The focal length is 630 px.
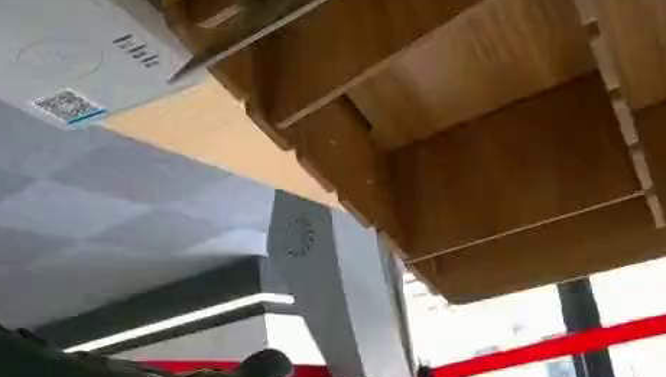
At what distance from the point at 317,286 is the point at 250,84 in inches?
48.01

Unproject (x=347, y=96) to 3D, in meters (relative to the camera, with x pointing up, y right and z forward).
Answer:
(0.037, 0.006, 0.261)

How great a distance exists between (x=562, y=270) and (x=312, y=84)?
0.133m

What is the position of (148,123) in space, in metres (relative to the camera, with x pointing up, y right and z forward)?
(0.037, -0.106, 0.371)

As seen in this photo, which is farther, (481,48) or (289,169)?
(289,169)

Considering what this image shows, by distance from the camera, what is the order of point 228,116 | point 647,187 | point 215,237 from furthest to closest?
point 215,237 → point 228,116 → point 647,187

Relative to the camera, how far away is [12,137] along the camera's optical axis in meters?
1.852

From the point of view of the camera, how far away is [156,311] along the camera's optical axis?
11.841 feet

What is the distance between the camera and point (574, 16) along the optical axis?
0.223 meters

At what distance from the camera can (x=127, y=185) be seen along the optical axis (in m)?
2.282

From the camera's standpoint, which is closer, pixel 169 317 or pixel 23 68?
pixel 23 68

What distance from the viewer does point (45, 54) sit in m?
0.247

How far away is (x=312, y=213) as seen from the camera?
144.6 cm

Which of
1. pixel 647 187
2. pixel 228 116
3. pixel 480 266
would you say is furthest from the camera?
pixel 228 116

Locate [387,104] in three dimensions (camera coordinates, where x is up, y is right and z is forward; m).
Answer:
(0.034, 0.023, 0.261)

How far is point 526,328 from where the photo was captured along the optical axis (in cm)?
361.7

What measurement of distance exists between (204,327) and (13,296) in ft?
3.296

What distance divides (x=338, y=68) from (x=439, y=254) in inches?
4.76

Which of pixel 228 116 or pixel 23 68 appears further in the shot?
pixel 228 116

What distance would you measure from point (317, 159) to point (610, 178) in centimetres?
10.8

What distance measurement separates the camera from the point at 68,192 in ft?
7.417

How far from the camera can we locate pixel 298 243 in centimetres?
145.1

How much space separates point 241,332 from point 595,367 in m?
1.909
